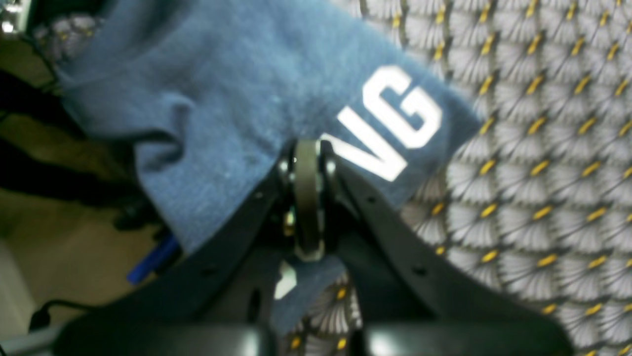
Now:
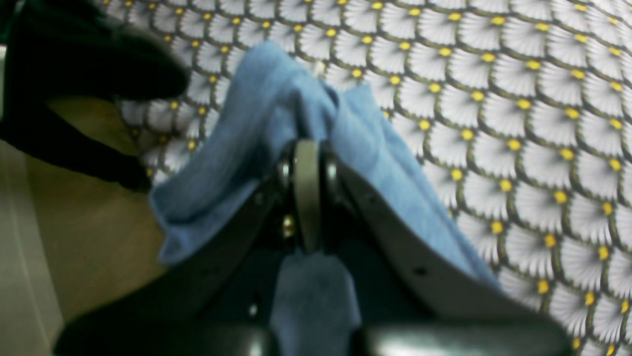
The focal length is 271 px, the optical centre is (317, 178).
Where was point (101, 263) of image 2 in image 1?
[84, 292]
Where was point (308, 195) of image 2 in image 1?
moved
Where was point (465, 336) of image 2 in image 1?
on the gripper
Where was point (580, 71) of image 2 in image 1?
out of view
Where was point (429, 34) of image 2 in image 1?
out of view
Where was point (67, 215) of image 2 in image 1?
[37, 252]
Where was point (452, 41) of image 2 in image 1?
out of view
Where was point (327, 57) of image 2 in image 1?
out of view
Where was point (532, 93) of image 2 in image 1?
out of view
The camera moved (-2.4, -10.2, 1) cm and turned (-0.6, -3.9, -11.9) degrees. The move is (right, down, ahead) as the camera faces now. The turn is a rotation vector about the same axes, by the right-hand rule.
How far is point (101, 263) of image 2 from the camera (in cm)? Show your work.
Same point in image 1: (84, 292)
Lens distortion: small
With the camera's turn undone = (84, 292) rotated by (0.6, 3.9, 11.9) degrees = (98, 237)
Shift in y = 237 - 263 = -26 px
Pixels from centre = 237 - 178 = 59 px
Depth = (focal length * move down - pixels from centre * move ahead) / shift = (271 * (-10.2) - 59 * 1) / (-26) = (-2764.2 - 59) / (-26) = -2823.2 / (-26) = 108.6 cm
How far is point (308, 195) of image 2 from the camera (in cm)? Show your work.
Same point in image 1: it moved, so can't triangulate
Estimated depth ~ 9.5 cm
